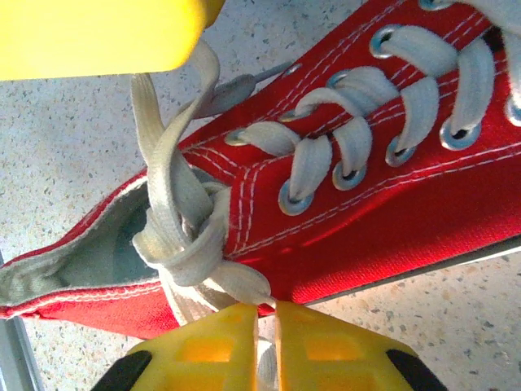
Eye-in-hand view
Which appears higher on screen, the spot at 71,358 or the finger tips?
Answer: the finger tips
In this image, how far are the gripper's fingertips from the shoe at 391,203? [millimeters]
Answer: roughly 48 mm
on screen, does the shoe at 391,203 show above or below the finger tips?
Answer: above
